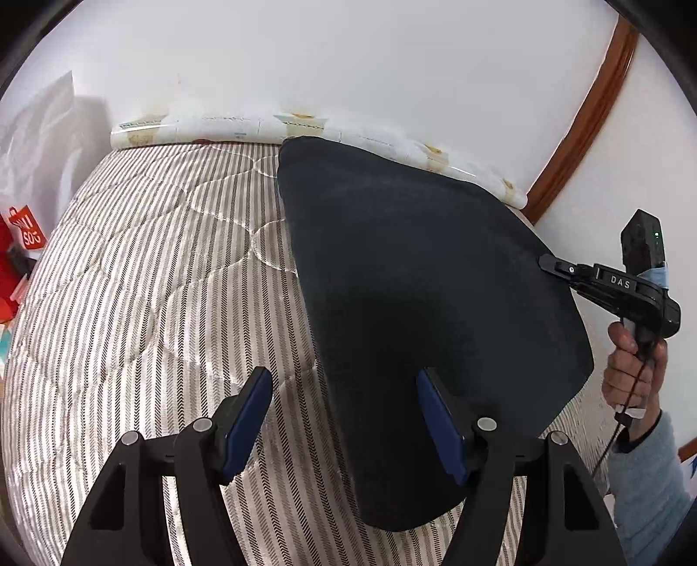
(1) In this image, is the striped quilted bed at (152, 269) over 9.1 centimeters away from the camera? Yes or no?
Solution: yes
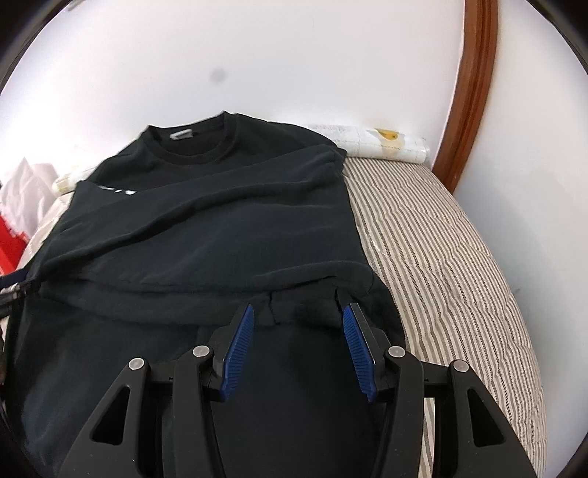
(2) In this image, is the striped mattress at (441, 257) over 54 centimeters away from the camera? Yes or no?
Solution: no
